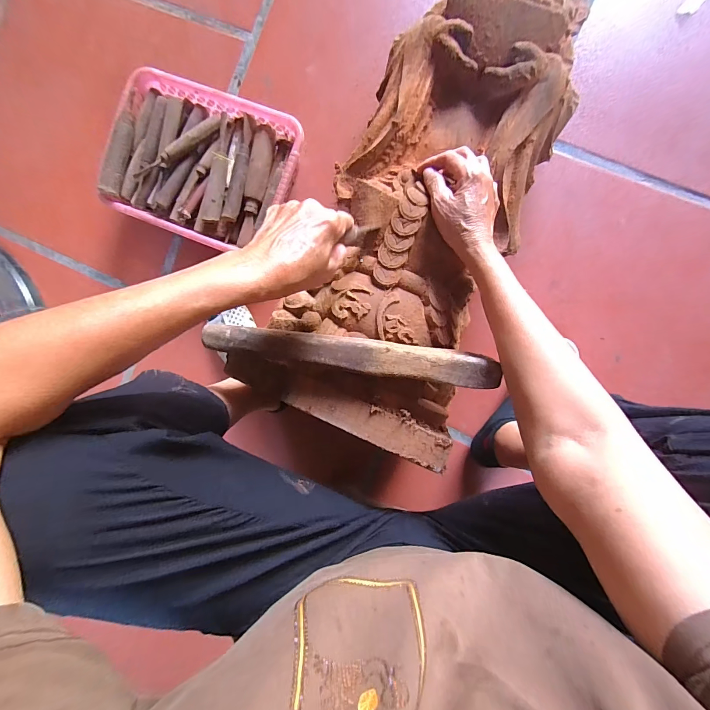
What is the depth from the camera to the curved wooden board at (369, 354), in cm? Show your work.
Opposite edges: (201, 335), (501, 374)
Real span across the view ≈ 33.8 cm
Apparent span = √((501 − 201)² + (374 − 335)²) = 303 px
Focal length ≈ 340 px
Distance = focal length × real span / apparent span = 340 × 33.8 / 303 = 37.9 cm
